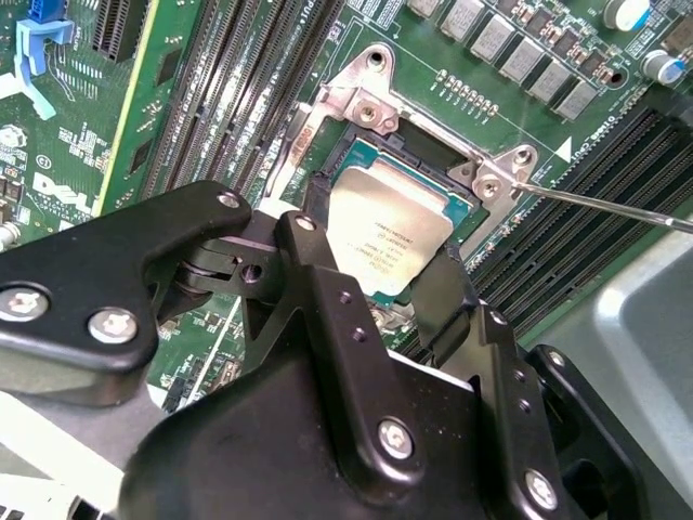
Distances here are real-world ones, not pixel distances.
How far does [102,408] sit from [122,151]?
76mm

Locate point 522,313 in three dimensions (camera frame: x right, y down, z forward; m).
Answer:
(0.072, 0.023, 0.174)

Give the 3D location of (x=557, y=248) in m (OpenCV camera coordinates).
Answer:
(0.077, -0.003, 0.155)

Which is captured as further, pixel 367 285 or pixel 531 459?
pixel 367 285

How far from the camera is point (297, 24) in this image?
4.68 inches

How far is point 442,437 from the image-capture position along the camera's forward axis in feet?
0.254

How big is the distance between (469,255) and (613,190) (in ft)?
0.168

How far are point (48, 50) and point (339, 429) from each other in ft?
0.458

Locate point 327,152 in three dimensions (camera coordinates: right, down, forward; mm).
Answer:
(-6, -34, 139)

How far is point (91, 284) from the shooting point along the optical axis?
0.219 ft

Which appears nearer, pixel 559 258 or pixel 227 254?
pixel 227 254

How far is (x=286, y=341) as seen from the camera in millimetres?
89

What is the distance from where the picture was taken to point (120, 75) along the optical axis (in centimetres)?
13.0

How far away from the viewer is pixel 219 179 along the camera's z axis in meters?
0.145

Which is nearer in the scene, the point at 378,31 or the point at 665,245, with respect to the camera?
the point at 378,31

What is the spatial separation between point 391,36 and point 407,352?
12.7 cm

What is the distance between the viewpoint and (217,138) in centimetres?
13.7

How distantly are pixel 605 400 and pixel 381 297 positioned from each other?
85mm

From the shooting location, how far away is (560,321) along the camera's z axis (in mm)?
177

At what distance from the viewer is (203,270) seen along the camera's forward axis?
4.16 inches

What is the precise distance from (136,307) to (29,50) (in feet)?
0.305

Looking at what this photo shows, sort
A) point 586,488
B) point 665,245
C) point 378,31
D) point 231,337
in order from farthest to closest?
1. point 231,337
2. point 665,245
3. point 378,31
4. point 586,488

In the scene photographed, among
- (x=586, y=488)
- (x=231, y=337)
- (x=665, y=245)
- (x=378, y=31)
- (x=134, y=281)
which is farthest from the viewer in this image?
(x=231, y=337)
